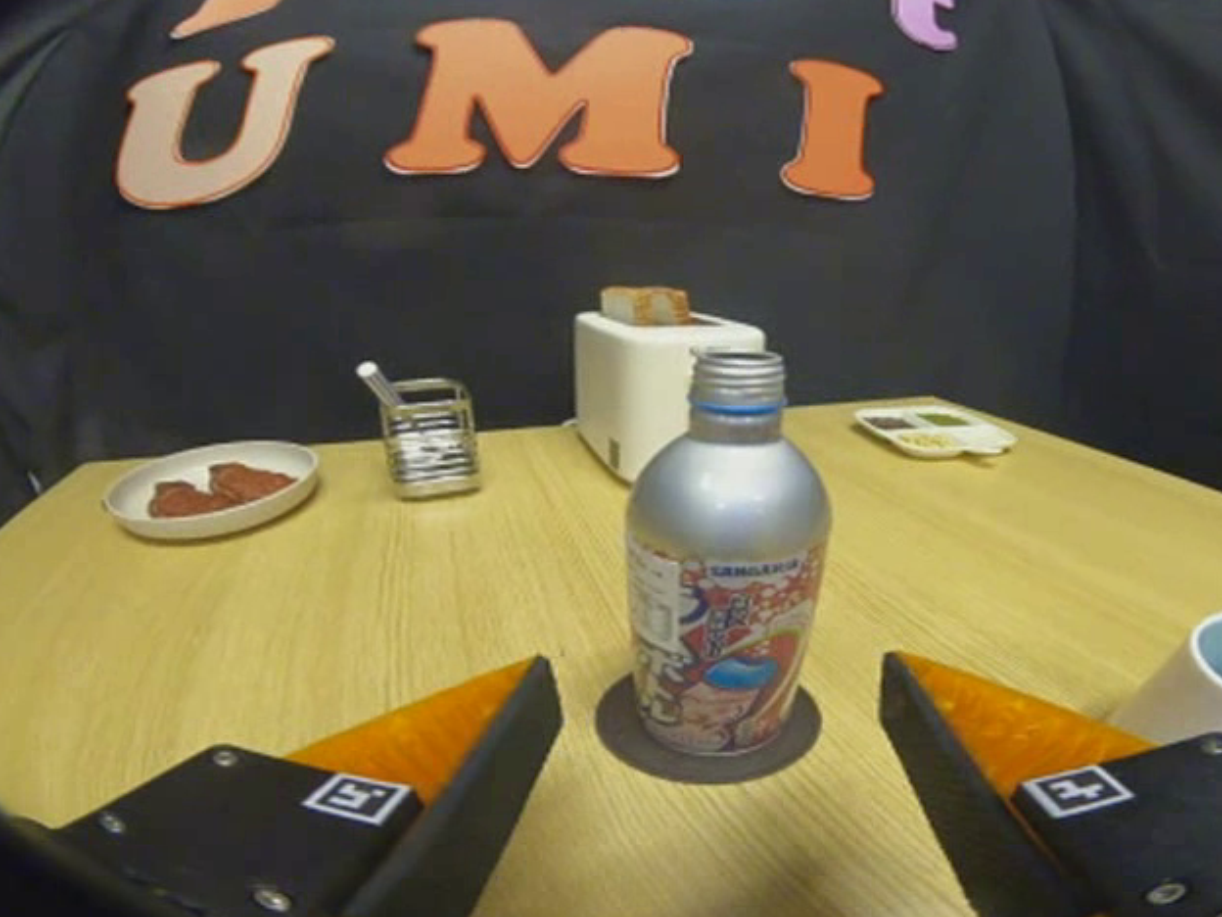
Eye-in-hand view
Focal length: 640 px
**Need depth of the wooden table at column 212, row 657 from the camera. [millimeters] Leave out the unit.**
225

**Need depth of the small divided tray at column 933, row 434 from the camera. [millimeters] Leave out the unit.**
581

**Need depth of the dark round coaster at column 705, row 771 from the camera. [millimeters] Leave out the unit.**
200

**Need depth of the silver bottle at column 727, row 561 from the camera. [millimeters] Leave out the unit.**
173

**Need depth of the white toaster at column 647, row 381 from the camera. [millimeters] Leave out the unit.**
437

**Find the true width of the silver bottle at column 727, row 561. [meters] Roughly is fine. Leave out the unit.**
0.06

